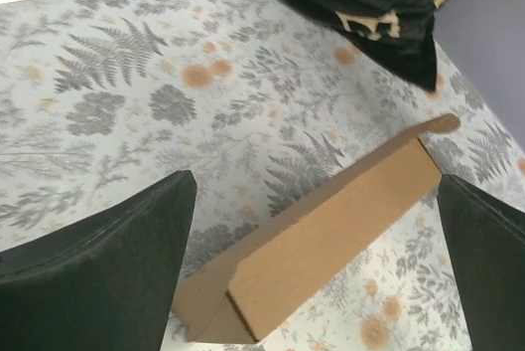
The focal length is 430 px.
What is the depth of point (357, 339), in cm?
52.1
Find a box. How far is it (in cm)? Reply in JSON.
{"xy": [236, 299], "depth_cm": 30.6}
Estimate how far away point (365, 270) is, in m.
0.57
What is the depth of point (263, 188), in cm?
56.2
